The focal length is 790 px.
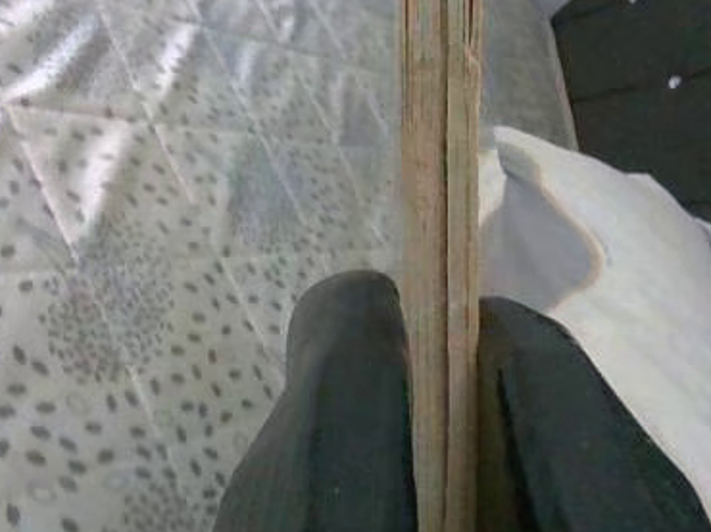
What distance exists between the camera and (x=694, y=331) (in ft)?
1.889

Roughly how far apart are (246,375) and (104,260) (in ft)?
0.339

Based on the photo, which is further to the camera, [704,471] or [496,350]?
[704,471]

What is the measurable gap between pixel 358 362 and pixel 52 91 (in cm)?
43.3

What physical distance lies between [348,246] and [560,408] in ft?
1.761

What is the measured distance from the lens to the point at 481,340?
0.282ft

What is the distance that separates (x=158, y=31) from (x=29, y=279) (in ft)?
0.830

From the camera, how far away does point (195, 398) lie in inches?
16.32

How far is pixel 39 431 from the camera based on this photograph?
0.343m

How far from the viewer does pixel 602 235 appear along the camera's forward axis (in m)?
0.633

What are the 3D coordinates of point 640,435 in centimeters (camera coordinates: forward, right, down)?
(7.0, 2.6, 1.6)

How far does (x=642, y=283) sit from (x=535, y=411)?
566 millimetres

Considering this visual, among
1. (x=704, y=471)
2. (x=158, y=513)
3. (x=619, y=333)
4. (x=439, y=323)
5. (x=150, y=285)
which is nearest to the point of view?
(x=439, y=323)

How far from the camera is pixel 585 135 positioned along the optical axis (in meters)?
1.174

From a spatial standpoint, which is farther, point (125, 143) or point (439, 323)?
point (125, 143)

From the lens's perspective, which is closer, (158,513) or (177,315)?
(158,513)

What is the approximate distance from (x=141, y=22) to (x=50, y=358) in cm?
28.5

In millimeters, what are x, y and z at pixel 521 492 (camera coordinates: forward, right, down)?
(65, 14, 19)

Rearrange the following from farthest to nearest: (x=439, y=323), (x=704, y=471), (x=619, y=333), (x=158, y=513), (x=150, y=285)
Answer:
1. (x=619, y=333)
2. (x=704, y=471)
3. (x=150, y=285)
4. (x=158, y=513)
5. (x=439, y=323)

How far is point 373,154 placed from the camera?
0.714m

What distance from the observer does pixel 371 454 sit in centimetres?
6.4

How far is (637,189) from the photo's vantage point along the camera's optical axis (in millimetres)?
748

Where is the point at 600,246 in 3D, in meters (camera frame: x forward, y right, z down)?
(0.623, 0.199, -0.016)
